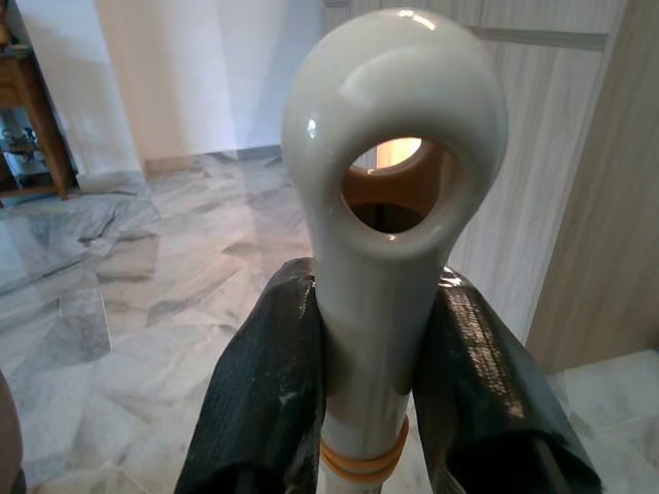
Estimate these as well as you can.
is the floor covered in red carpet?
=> no, the floor is pale, marble-look tile rather than red carpet.
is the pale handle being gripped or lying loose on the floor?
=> it's being gripped between two black gripper fingers.
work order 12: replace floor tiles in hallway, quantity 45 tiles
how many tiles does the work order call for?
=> the work order calls for 45 tiles.
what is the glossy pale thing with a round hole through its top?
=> it looks like the end of a plastic handle with a hole for hanging it up.
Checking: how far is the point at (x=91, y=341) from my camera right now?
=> 118.8 centimeters
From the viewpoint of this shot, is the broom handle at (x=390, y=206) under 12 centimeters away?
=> yes
